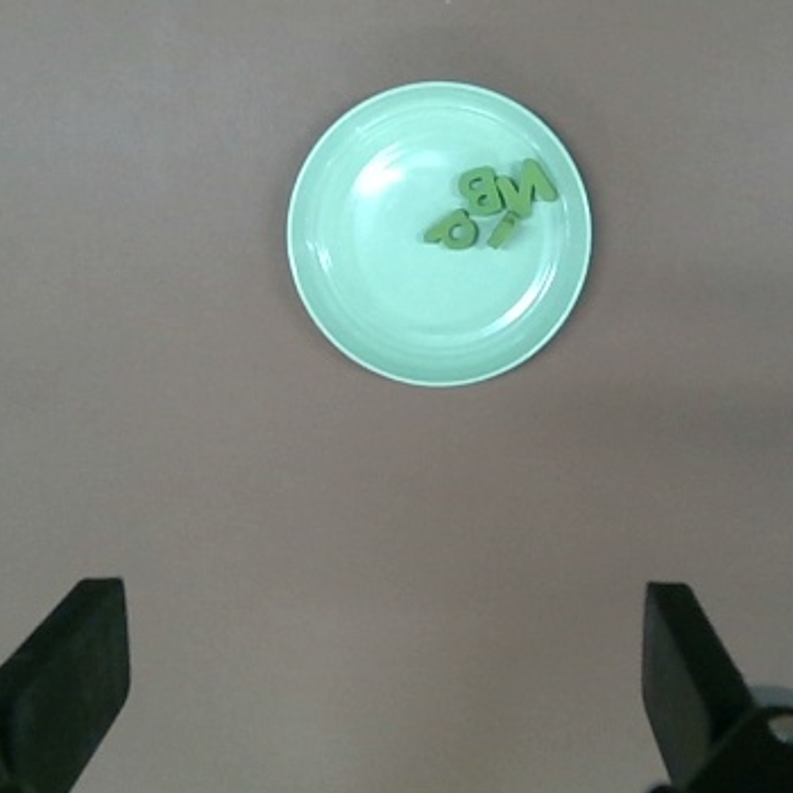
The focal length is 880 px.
Q: Straight-line distance, gripper fingertips to the plate seen at [420, 311]? Answer in centimetres. A rough figure will do. Leave out the unit.
A: 44
